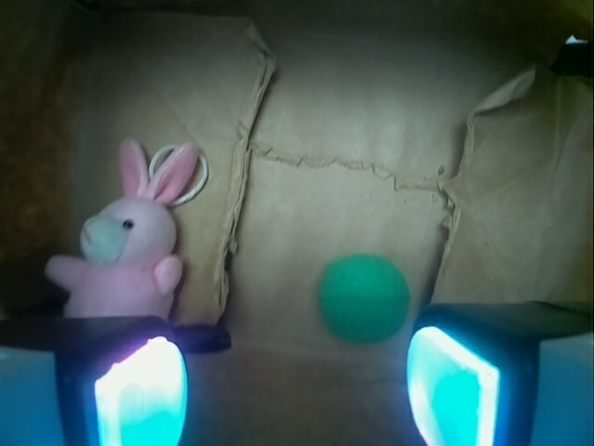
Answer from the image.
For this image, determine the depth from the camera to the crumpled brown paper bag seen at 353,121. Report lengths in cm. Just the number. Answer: 14.7
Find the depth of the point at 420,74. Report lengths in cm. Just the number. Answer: 14.3
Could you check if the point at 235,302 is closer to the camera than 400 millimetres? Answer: Yep.
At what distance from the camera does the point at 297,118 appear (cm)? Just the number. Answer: 14.7
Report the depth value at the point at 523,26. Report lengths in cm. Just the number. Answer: 12.8
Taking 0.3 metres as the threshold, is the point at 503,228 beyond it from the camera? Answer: Nope.
